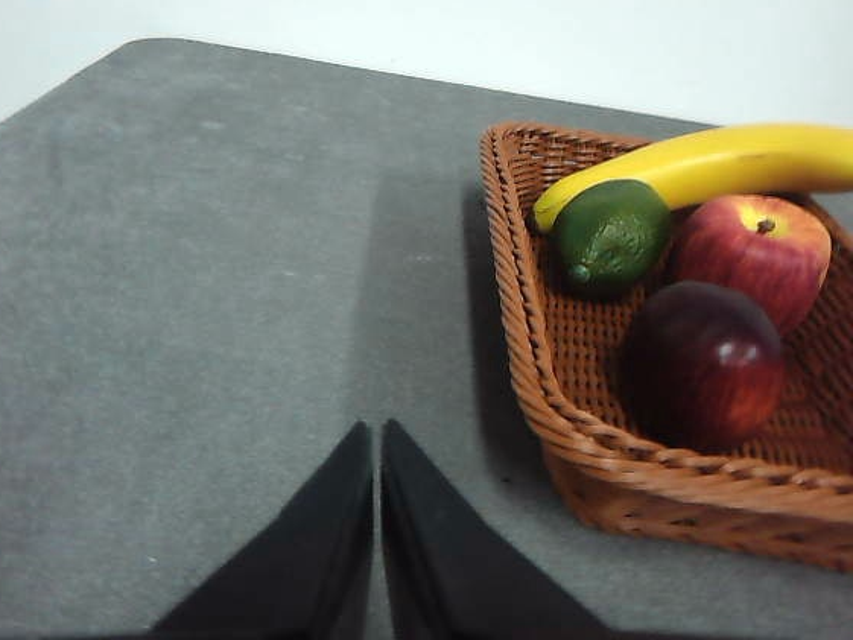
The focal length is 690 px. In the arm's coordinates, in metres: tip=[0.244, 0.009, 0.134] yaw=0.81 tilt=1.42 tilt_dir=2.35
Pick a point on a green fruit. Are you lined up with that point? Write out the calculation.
Green fruit: at (610, 233)
Where the gripper would land, going straight down: below the picture
Error right in the picture ≈ 0.124 m
Error up in the picture ≈ 0.219 m
Picture right, in the arm's axes = (cos(yaw), sin(yaw)) = (cos(0.81), sin(0.81)) = (0.689, 0.724)
Picture up, in the arm's axes = (-sin(yaw), cos(yaw)) = (-0.724, 0.689)
Move = error right × picture right + error up × picture up = 0.124 × (0.689, 0.724) + 0.219 × (-0.724, 0.689) = (-0.073, 0.241) m
New position = tip + move = (0.244, 0.009) + (-0.073, 0.241) = (0.171, 0.250) m
Length of the move = √((-0.073)² + 0.241²) = 0.252 m
Lined up (within 0.02 m)? 0.252 ≥ 0.02, so no
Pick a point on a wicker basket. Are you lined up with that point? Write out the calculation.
Wicker basket: at (519, 277)
Where the gripper would land, going straight down: below the picture
Error right in the picture ≈ 0.065 m
Error up in the picture ≈ 0.155 m
Picture right, in the arm's axes = (cos(yaw), sin(yaw)) = (cos(0.81), sin(0.81)) = (0.689, 0.724)
Picture up, in the arm's axes = (-sin(yaw), cos(yaw)) = (-0.724, 0.689)
Move = error right × picture right + error up × picture up = 0.065 × (0.689, 0.724) + 0.155 × (-0.724, 0.689) = (-0.067, 0.154) m
New position = tip + move = (0.244, 0.009) + (-0.067, 0.154) = (0.177, 0.163) m
Length of the move = √((-0.067)² + 0.154²) = 0.168 m
Lined up (within 0.02 m)? 0.168 ≥ 0.02, so no
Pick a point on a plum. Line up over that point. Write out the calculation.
Plum: at (704, 364)
Where the gripper would land, going straight down: below the picture
Error right in the picture ≈ 0.132 m
Error up in the picture ≈ 0.118 m
Picture right, in the arm's axes = (cos(yaw), sin(yaw)) = (cos(0.81), sin(0.81)) = (0.689, 0.724)
Picture up, in the arm's axes = (-sin(yaw), cos(yaw)) = (-0.724, 0.689)
Move = error right × picture right + error up × picture up = 0.132 × (0.689, 0.724) + 0.118 × (-0.724, 0.689) = (0.006, 0.177) m
New position = tip + move = (0.244, 0.009) + (0.006, 0.177) = (0.250, 0.186) m
Length of the move = √(0.006² + 0.177²) = 0.177 m
Lined up to begin with (within 0.02 m)? 0.177 ≥ 0.02, so no
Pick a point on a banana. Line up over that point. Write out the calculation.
Banana: at (709, 163)
Where the gripper would land, going straight down: below the picture
Error right in the picture ≈ 0.198 m
Error up in the picture ≈ 0.288 m
Picture right, in the arm's axes = (cos(yaw), sin(yaw)) = (cos(0.81), sin(0.81)) = (0.689, 0.724)
Picture up, in the arm's axes = (-sin(yaw), cos(yaw)) = (-0.724, 0.689)
Move = error right × picture right + error up × picture up = 0.198 × (0.689, 0.724) + 0.288 × (-0.724, 0.689) = (-0.072, 0.342) m
New position = tip + move = (0.244, 0.009) + (-0.072, 0.342) = (0.172, 0.351) m
Length of the move = √((-0.072)² + 0.342²) = 0.349 m
Lined up to begin with (within 0.02 m)? 0.349 ≥ 0.02, so no
